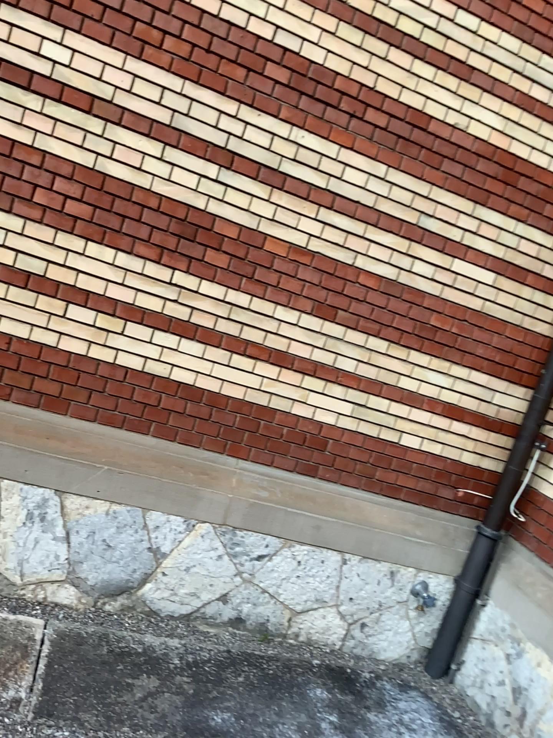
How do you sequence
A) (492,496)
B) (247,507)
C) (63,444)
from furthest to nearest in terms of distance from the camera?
(492,496)
(247,507)
(63,444)

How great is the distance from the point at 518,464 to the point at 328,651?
137 centimetres

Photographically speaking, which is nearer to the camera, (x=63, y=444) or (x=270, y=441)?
(x=63, y=444)

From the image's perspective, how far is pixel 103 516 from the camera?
2.77 metres

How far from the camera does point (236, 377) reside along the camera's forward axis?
2.92 metres

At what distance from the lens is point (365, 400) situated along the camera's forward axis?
10.2 ft

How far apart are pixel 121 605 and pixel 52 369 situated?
115cm

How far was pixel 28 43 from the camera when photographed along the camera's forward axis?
2477mm

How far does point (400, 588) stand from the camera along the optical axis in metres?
3.24

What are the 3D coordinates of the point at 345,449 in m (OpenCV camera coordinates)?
(0.36, 0.46, 3.14)

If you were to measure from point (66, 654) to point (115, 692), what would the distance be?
0.27 m

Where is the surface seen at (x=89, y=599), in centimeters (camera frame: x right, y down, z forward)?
(-86, 111, 282)

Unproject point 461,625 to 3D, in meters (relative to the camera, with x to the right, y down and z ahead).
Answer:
(0.97, 1.39, 3.19)

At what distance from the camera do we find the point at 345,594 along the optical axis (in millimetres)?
3170

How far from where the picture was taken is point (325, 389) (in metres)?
3.04

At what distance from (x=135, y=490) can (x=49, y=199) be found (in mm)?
1337

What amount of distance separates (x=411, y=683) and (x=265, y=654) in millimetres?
785

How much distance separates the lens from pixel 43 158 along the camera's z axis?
8.36 ft

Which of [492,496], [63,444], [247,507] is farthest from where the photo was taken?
[492,496]

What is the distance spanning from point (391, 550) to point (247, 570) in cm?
77

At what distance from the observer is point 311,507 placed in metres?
3.07

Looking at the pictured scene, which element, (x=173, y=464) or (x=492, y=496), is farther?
(x=492, y=496)

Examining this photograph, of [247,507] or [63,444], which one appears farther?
[247,507]
